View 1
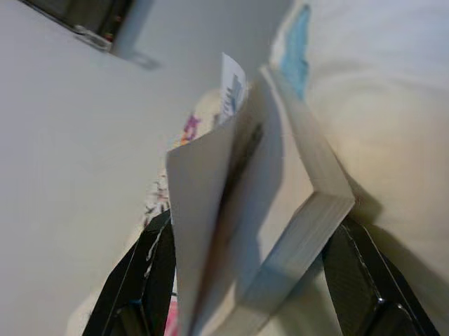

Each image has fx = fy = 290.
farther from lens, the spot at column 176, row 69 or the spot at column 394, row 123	spot at column 176, row 69
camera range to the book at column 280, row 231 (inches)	3.4
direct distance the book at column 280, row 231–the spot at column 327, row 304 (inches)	1.3
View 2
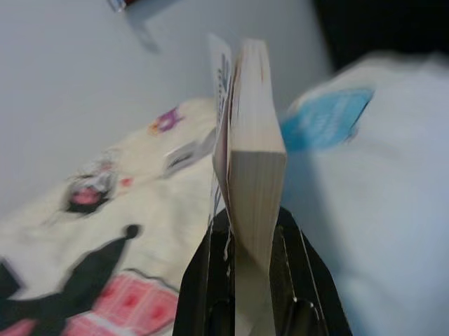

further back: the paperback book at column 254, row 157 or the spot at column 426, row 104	spot at column 426, row 104
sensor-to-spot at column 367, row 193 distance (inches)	6.0
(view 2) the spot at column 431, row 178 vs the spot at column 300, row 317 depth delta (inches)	3.1
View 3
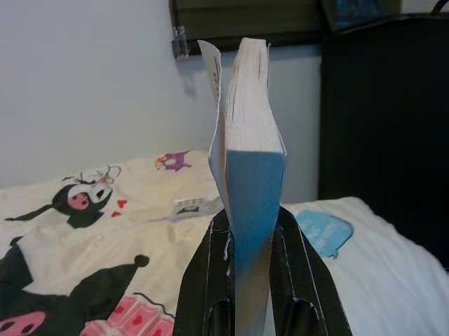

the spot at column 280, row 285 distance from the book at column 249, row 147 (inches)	1.4
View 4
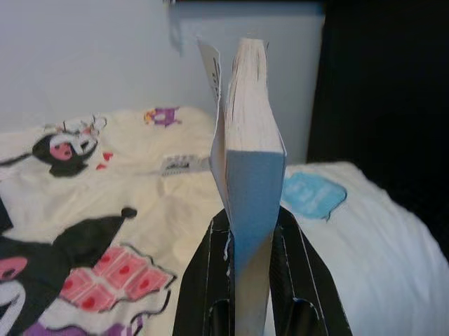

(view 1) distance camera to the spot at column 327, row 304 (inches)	3.8
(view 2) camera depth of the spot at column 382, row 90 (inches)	8.9
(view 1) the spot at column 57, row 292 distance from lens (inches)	32.0
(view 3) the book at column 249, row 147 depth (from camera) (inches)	3.1
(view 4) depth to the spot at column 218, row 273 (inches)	2.8
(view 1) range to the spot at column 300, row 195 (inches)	3.3
